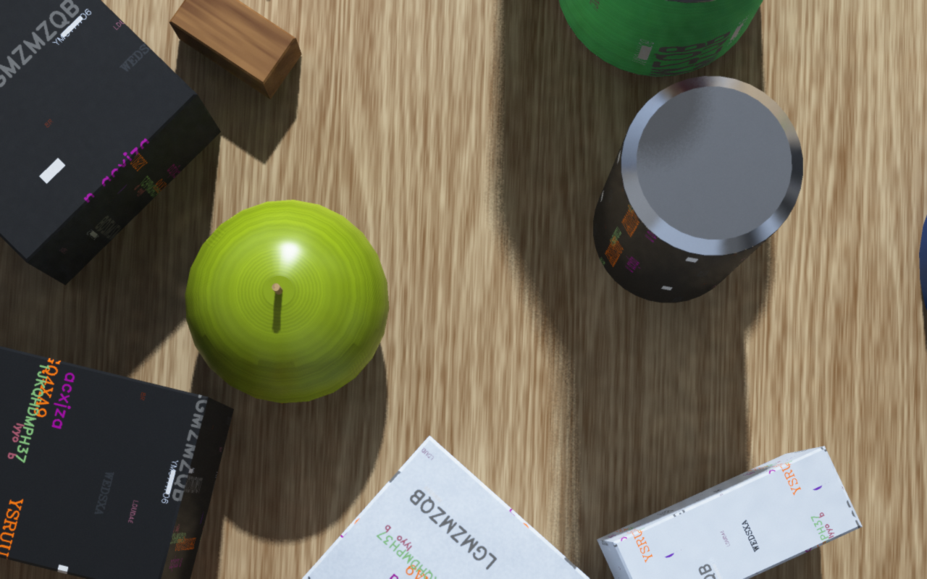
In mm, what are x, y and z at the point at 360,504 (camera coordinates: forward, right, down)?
(685, -36, 76)

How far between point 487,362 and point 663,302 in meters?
0.07

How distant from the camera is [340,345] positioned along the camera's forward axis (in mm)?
637

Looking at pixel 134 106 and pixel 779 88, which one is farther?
pixel 779 88

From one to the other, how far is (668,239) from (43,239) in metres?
0.21

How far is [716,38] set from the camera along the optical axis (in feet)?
2.15

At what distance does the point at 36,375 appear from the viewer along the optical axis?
618mm

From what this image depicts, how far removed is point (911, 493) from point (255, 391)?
0.763ft

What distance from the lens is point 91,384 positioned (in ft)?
2.03

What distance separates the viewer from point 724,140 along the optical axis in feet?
1.85

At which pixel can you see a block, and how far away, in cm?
(238, 41), 67.8 cm

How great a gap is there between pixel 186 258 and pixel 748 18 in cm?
21.4

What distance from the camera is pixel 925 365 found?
2.264 feet

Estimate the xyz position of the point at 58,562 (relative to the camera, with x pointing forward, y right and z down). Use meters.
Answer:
(0.612, -0.127, 0.086)

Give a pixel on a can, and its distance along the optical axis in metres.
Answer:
[696,188], 0.562 metres

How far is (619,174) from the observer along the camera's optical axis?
0.57 metres

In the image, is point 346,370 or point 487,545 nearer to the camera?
point 487,545

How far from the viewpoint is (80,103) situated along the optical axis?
637 millimetres
